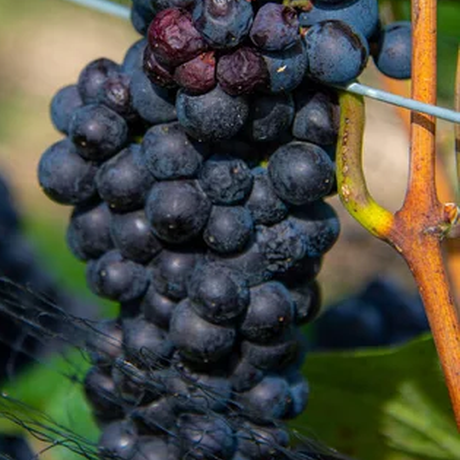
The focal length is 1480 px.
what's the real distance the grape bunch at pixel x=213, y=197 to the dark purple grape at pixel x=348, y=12 2.0 inches
